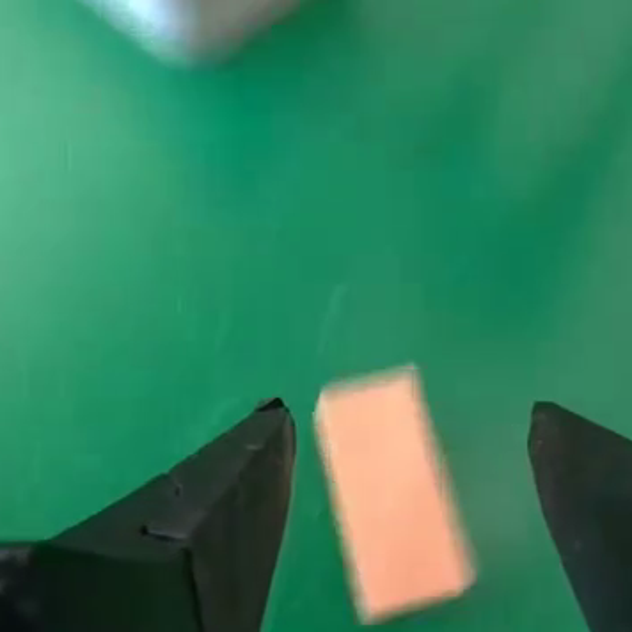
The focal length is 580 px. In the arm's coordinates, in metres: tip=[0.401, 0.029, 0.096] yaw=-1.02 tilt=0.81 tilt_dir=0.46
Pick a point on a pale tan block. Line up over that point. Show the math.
Pale tan block: pixel (393, 492)
Spot straight below the gripper: (380, 484)
Error right in the image ≈ 0.003 m
Error up in the image ≈ -0.002 m
Image right, in the arm's axes = (cos(yaw), sin(yaw)) = (cos(-1.02), sin(-1.02)) = (0.523, -0.852)
Image up, in the arm's axes = (-sin(yaw), cos(yaw)) = (0.852, 0.523)
Move = error right × image right + error up × image up = 0.003 × (0.523, -0.852) + (-0.002) × (0.852, 0.523) = (0.000, -0.004) m
Target = tip + move = (0.401, 0.029) + (0.000, -0.004) = (0.401, 0.025) m
Distance to move = √(0.000² + (-0.004)²) = 0.004 m
Lined up already (within 0.02 m)? 0.004 < 0.02, so yes
